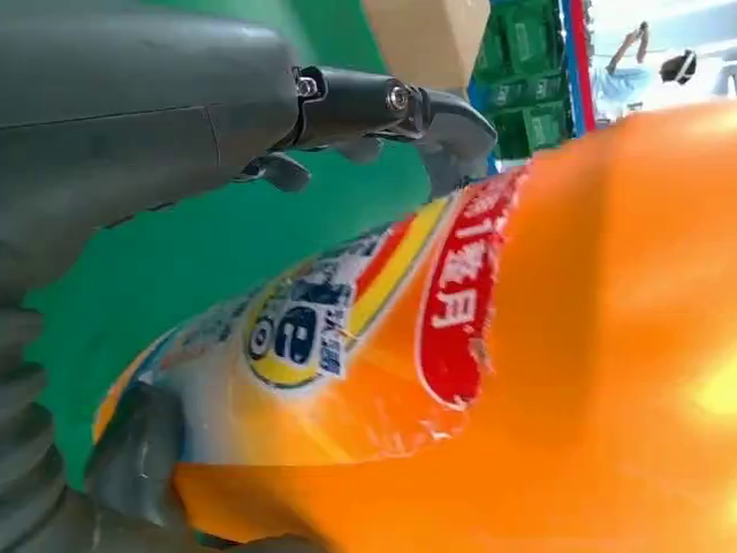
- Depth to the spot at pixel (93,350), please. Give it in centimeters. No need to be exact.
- The spot at pixel (93,350) sits about 31 cm away.
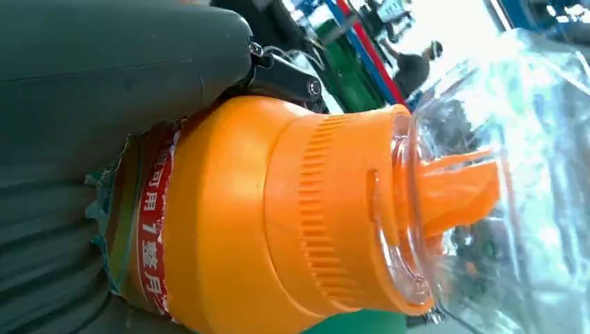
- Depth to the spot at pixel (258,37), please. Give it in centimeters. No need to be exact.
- The spot at pixel (258,37) sits about 70 cm away.
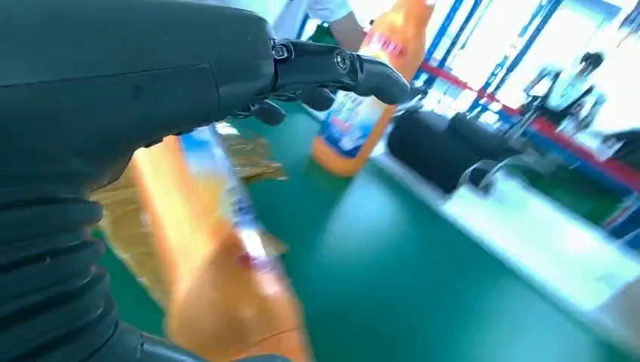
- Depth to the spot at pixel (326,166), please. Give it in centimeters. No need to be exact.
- The spot at pixel (326,166) sits about 50 cm away.
